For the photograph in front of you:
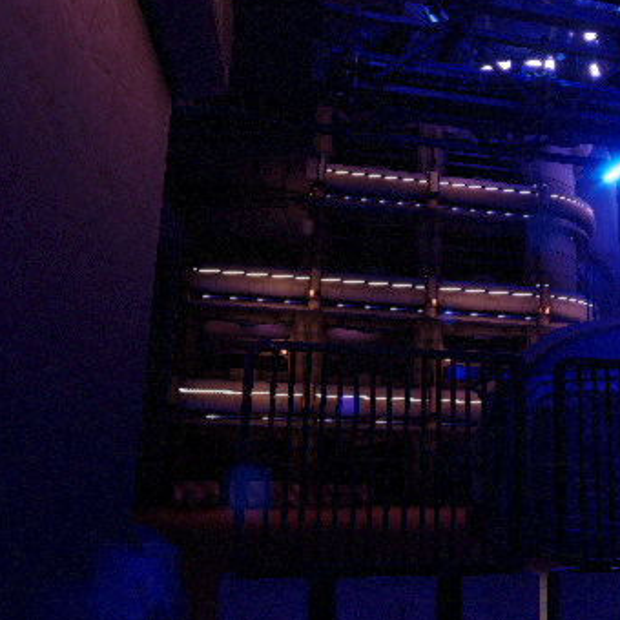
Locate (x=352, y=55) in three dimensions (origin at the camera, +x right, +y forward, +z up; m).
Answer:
(1.17, 14.69, 6.11)

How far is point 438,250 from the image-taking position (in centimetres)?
2537

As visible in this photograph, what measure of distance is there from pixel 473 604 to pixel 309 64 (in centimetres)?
1154

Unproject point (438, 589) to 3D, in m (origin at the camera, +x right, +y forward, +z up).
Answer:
(1.03, 4.38, -2.23)

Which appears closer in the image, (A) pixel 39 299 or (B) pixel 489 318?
(A) pixel 39 299

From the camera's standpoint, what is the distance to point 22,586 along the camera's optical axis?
2629mm

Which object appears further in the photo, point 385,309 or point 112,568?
point 385,309

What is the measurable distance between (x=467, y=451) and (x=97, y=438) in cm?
281

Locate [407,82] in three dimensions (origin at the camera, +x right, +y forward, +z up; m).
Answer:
(2.57, 14.97, 5.67)

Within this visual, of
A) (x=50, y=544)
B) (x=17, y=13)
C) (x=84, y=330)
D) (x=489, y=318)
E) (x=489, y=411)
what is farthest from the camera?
(x=489, y=318)

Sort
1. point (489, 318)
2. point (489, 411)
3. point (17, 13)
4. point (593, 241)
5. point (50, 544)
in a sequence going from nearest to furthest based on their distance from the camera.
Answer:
point (17, 13) → point (50, 544) → point (489, 411) → point (489, 318) → point (593, 241)

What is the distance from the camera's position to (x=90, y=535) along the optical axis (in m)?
3.45

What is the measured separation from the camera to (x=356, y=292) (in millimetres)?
23865

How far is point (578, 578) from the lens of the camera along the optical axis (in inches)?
171

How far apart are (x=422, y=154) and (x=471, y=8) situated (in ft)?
59.4

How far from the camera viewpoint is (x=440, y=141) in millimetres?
16810

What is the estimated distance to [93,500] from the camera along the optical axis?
11.5 ft

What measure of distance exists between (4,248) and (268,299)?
2170 centimetres

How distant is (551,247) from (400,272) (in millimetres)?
7297

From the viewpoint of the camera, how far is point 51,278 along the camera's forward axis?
112 inches

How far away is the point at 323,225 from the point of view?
25323 mm

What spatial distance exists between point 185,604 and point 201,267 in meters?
18.5

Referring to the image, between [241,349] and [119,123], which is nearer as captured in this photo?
[119,123]
